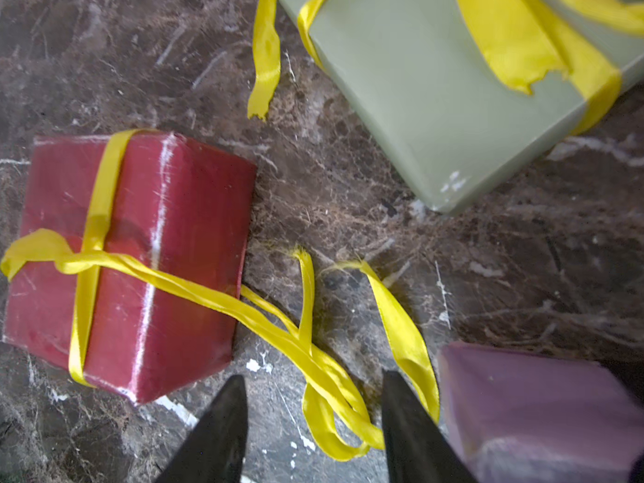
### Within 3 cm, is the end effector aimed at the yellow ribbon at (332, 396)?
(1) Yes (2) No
(2)

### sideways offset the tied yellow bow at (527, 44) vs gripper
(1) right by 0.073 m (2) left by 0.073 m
(1)

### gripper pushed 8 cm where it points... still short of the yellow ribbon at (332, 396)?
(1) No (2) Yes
(1)

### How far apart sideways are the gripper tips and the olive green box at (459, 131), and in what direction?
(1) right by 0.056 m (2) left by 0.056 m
(1)

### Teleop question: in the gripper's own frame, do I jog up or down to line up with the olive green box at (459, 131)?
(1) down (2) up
(2)

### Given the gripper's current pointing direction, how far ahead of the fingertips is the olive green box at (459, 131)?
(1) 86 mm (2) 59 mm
(2)

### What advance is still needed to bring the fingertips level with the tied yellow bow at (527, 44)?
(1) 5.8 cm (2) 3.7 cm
(1)

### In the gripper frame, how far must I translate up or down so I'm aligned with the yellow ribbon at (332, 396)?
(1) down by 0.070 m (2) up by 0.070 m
(1)

